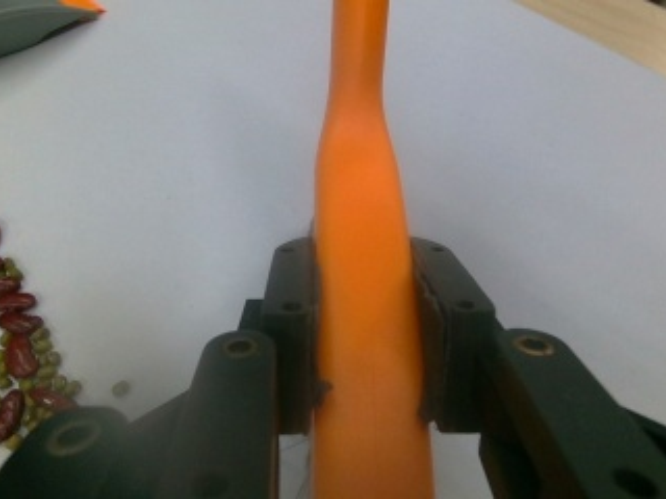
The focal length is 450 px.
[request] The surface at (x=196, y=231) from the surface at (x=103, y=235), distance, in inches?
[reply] 1.5 in
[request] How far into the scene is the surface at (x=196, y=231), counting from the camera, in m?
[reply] 0.181 m
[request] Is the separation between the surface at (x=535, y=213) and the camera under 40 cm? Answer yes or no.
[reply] yes
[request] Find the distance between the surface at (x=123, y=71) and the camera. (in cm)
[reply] 22.4 cm
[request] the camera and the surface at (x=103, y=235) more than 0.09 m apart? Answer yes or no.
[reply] yes
